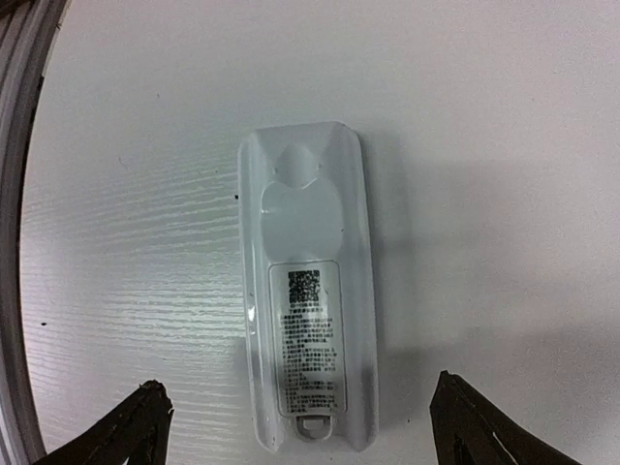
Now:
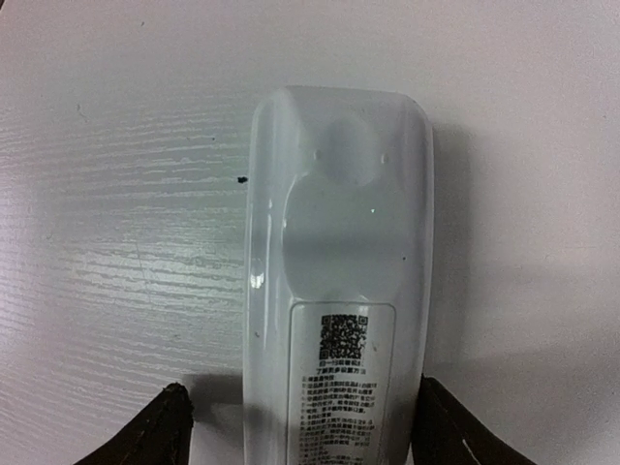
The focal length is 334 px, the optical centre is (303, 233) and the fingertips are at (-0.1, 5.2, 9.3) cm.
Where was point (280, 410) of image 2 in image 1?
[269, 349]
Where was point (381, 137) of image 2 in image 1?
[316, 152]
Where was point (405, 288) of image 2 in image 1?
[346, 251]
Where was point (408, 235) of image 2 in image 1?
[343, 215]
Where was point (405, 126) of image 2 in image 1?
[333, 142]
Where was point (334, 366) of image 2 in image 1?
[301, 308]
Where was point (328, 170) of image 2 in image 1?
[284, 179]
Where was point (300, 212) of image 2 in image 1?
[269, 209]
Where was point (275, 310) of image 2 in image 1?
[260, 275]
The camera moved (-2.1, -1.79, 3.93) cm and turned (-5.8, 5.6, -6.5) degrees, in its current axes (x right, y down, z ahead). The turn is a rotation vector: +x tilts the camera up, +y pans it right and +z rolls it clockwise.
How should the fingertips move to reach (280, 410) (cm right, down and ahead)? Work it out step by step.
Same point in image 1: (269, 349)
Lens distortion: too large to triangulate
Depth ≈ 7.3 cm
Right of the camera ≈ -0.5 cm
Down from the camera ≈ 4.3 cm
Offset = (right, down, depth) - fingertips = (-0.5, 4.3, 7.3) - (-0.1, 5.2, 9.3) = (-0.4, -0.9, -2.0) cm
Is that point where the fingertips would close? maybe
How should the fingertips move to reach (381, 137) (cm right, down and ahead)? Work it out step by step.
Same point in image 1: (316, 152)
Lens distortion: small
Corrected for the turn = (316, 152) rotated by (5.8, -5.6, 6.5) degrees = (295, 115)
Parallax in x = 295 - 381 = -86 px
Pixels from centre = 295 - 303 = -8 px
Depth = (focal length * move right - pixels from centre * move ahead) / parallax = (334 * (-2.1) - (-8) * 3.93) / (-86) = (-701.4 - (-31.44)) / (-86) = -669.96 / (-86) = 7.8 cm
Right of the camera ≈ 1.9 cm
Down from the camera ≈ -2.4 cm
Offset = (right, down, depth) - fingertips = (1.9, -2.4, 7.8) - (-0.1, 5.2, 9.3) = (2.0, -7.6, -1.5) cm
Is that point where the fingertips would close? no
